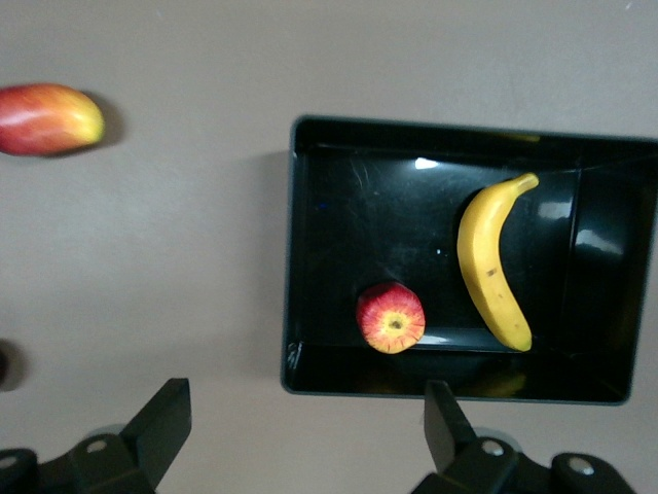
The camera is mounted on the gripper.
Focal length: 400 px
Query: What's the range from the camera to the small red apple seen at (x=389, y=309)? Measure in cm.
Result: Around 38.4 cm.
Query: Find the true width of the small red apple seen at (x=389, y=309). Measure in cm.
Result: 6.3 cm wide.
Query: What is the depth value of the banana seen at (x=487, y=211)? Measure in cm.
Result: The camera is 40.1 cm from the banana seen at (x=487, y=211).
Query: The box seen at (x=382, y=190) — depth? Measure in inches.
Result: The depth is 17.0 in.
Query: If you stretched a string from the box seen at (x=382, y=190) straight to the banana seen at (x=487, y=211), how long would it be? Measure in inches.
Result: 4.3 in
